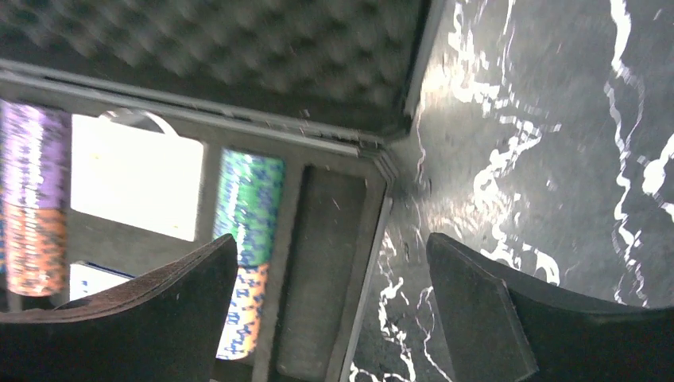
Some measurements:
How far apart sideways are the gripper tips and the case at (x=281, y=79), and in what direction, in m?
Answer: 0.023 m to the left.
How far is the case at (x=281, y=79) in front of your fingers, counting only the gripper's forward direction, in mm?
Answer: 95 mm.
